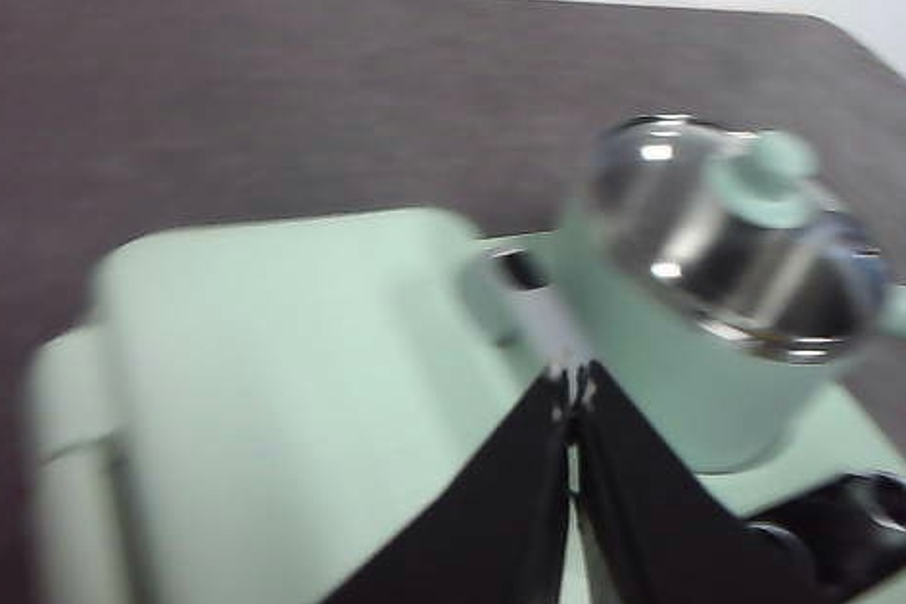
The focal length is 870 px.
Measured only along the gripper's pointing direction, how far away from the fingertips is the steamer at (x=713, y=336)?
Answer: Approximately 201 millimeters.
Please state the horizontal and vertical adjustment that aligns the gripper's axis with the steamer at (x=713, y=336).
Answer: You'd move 55 millimeters to the right and 109 millimeters down.
